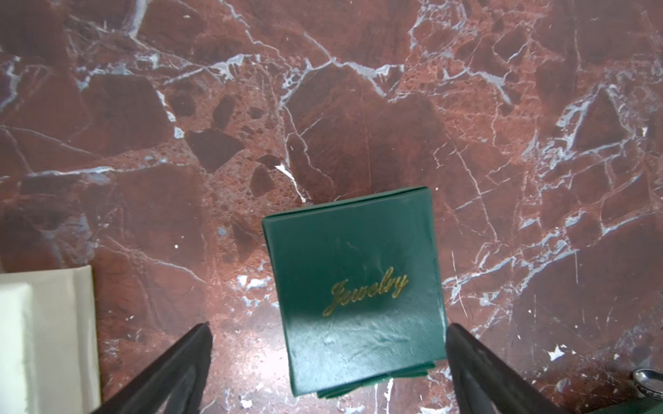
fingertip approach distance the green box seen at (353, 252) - 3 centimeters
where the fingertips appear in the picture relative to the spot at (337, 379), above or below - above
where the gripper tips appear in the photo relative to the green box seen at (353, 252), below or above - below
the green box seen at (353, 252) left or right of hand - right
